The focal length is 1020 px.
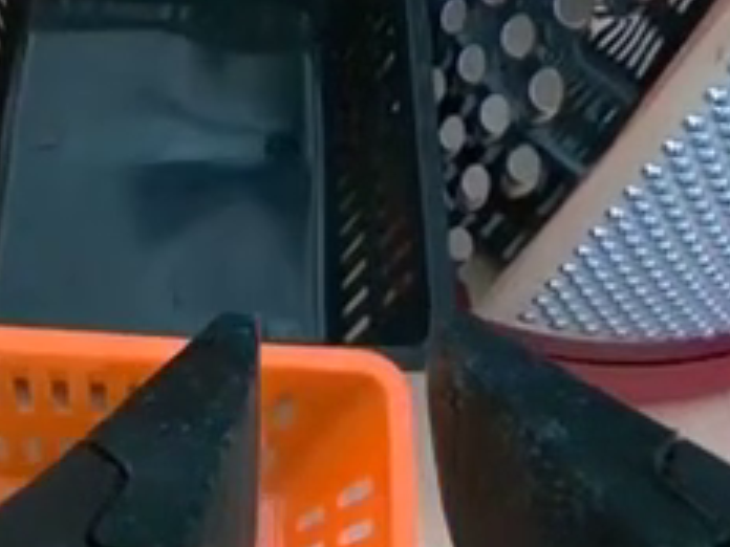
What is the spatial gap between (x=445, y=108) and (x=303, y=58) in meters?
0.068

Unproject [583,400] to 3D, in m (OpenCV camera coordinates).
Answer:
(0.017, 0.010, 0.084)

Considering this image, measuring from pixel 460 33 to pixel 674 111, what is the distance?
0.058 metres

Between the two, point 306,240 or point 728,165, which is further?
point 306,240

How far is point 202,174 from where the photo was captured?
0.258 meters

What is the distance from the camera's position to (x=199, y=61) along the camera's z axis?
0.893ft

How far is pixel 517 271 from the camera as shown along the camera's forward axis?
8.79 inches

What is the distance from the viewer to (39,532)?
0.060 metres

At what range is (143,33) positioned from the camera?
0.272m

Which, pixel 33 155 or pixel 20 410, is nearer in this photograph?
pixel 20 410

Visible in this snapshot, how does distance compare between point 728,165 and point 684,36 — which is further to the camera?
point 728,165

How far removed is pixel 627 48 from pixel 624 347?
0.093 m

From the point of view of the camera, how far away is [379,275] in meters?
0.221

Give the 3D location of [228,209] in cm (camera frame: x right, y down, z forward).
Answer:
(-3.5, -1.7, 25.5)

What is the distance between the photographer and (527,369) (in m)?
0.091

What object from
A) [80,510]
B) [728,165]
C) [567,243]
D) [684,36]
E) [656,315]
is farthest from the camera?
[656,315]

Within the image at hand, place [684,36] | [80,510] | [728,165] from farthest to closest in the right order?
[728,165]
[684,36]
[80,510]

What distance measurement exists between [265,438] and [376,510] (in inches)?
1.30

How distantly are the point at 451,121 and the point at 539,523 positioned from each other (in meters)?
0.153

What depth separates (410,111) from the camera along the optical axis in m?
0.213

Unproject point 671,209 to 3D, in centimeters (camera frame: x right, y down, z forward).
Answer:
(5.6, -1.3, 19.5)

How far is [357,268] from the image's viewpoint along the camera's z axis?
23.5 centimetres

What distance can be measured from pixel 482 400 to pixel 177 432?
2.7 cm
